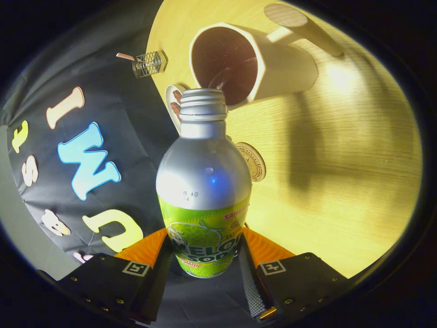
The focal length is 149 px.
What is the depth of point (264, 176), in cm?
30.3
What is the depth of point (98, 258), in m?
0.06
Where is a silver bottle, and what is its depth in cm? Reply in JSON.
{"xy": [203, 173], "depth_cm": 7.4}
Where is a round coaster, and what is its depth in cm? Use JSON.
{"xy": [252, 160], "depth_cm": 30.7}
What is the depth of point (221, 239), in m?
0.09
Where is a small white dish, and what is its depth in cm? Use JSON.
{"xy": [173, 102], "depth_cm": 46.9}
